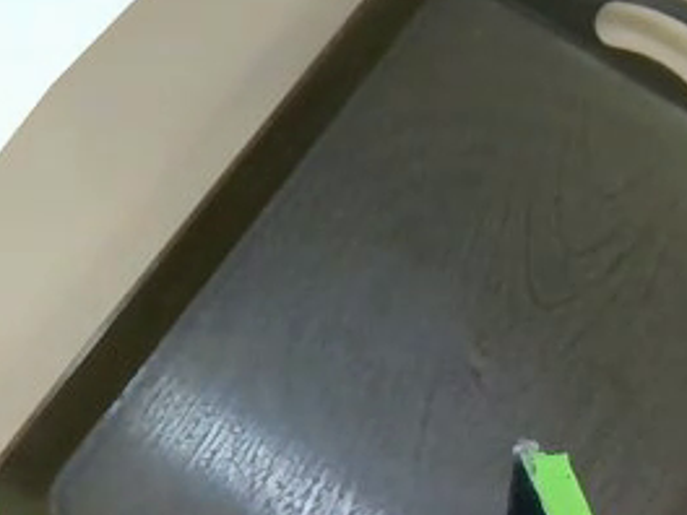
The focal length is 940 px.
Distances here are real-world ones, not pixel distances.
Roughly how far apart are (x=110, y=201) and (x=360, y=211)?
126 millimetres

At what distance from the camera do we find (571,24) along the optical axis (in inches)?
18.75

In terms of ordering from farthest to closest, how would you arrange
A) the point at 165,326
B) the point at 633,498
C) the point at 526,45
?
the point at 526,45 > the point at 165,326 > the point at 633,498

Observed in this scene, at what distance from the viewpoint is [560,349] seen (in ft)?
1.41

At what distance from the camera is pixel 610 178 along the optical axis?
0.45 metres

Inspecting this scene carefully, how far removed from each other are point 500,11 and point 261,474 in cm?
26.7

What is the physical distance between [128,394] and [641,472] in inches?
9.41

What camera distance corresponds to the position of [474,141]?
46.1 centimetres

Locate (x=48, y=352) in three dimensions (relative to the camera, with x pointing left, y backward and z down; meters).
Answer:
(0.142, -0.437, 0.047)

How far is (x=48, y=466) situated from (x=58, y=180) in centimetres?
14.8

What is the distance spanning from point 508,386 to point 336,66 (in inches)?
6.91

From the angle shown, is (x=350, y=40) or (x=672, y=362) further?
(x=350, y=40)

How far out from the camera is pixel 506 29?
481 millimetres

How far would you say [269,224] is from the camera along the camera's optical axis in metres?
0.45

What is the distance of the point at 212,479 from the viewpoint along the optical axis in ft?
1.36

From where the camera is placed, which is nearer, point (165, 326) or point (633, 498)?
point (633, 498)

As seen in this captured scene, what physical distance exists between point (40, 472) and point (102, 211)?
0.13 meters

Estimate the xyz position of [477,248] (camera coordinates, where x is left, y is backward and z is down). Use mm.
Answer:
(-64, -444, -4)

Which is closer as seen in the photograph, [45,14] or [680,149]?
[680,149]

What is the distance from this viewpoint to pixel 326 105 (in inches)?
18.12

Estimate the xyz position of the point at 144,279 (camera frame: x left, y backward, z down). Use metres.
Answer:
(0.090, -0.418, 0.010)

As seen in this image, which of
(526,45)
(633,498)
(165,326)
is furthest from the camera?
(526,45)

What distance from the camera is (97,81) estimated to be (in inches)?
18.98
